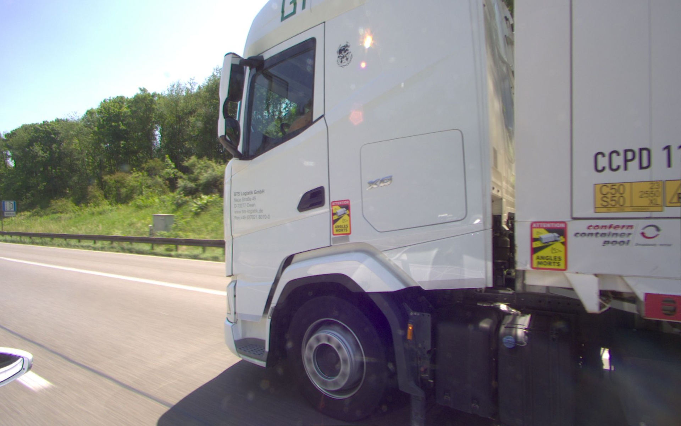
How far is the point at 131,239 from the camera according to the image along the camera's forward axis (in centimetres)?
1785

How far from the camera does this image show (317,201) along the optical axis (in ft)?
8.93

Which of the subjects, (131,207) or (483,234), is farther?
(131,207)

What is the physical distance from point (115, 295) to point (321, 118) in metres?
6.55

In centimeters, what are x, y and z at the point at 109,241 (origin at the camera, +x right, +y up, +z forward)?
(-1327, -122, 1999)

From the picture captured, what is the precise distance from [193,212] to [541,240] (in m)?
22.7

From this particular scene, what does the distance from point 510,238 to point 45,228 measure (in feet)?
109

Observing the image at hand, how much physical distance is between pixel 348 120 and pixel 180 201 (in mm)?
23695

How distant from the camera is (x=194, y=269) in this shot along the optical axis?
10761 mm

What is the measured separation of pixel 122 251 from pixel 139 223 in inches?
228

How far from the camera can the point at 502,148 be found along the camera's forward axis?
6.61 ft

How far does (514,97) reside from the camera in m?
2.00

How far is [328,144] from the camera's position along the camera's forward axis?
2672 mm

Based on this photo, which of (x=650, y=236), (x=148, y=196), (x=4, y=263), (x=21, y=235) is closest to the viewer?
(x=650, y=236)

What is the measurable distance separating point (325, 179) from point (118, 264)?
40.2ft

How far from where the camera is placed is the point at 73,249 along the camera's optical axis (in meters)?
18.0

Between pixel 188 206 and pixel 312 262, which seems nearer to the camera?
pixel 312 262

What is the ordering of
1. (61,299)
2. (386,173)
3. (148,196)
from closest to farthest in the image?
(386,173) < (61,299) < (148,196)

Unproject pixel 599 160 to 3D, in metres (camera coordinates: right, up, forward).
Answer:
(1.29, 0.28, 1.74)

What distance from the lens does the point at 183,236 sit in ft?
61.3

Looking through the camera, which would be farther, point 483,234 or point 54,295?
point 54,295

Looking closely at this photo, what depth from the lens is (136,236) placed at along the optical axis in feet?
57.3

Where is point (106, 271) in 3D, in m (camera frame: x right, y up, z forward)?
(-7.06, -1.49, 10.48)
